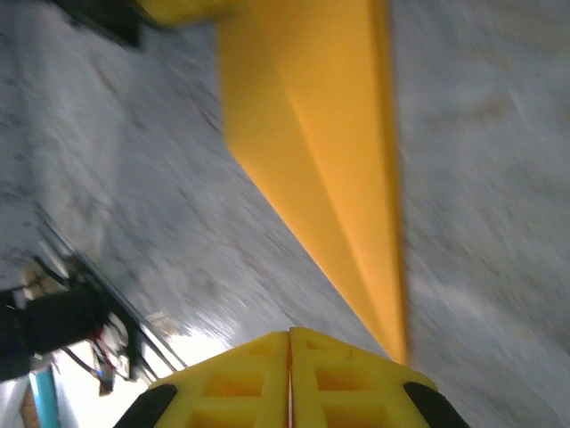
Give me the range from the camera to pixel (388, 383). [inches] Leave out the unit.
2.5
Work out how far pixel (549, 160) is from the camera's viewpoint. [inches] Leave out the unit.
3.6
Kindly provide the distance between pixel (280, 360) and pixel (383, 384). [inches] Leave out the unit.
0.8
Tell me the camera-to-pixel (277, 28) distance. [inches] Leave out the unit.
5.9
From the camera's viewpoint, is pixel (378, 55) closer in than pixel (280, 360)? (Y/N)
N.
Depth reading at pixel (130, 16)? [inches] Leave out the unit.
5.5
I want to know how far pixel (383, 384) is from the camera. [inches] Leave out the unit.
2.5
